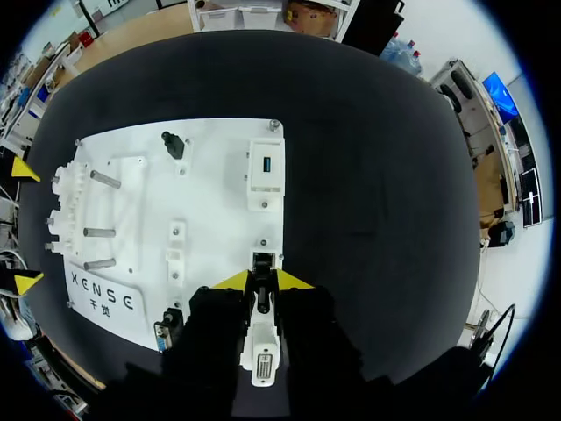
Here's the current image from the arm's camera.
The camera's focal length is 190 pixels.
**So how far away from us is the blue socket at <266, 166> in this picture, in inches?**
5.5 inches

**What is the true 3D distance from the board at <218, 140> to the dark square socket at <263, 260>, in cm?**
11.4 centimetres

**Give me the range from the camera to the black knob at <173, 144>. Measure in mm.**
124 millimetres

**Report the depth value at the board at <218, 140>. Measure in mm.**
161 millimetres

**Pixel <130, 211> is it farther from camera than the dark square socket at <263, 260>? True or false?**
true

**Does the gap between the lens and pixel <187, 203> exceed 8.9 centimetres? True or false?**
true

